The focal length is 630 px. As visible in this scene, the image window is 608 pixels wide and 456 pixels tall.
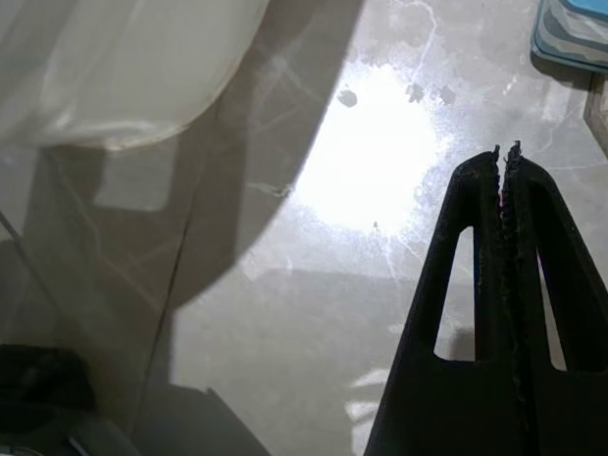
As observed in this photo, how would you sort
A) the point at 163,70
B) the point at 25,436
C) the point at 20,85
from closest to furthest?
1. the point at 20,85
2. the point at 25,436
3. the point at 163,70

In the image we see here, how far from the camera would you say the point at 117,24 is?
0.430 metres

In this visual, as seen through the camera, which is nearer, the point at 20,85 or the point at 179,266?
the point at 20,85

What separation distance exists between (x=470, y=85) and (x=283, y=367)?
1.048 feet

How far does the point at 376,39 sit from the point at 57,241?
36.2cm

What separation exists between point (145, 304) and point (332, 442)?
221 millimetres

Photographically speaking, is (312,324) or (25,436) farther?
(312,324)

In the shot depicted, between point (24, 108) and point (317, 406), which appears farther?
point (317, 406)

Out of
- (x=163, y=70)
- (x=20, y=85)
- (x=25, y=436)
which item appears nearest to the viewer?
(x=20, y=85)

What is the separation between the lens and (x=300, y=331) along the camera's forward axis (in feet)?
2.018

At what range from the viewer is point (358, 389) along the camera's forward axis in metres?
0.604

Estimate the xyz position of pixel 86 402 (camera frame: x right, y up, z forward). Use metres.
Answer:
(-0.184, -0.151, 0.605)

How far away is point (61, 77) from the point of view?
1.252 feet

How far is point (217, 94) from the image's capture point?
623 millimetres

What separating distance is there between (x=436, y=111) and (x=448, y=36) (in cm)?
7.2

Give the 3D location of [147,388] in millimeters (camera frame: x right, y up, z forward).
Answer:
(-143, -151, 645)

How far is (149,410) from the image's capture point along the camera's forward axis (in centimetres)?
64.4

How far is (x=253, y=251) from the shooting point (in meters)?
0.623

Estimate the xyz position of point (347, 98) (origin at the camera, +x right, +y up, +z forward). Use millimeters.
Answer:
(42, 123, 600)

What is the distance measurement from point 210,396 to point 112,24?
0.358 m

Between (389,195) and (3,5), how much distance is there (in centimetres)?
38.7

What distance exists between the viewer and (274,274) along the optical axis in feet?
2.032

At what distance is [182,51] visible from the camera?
0.572 m
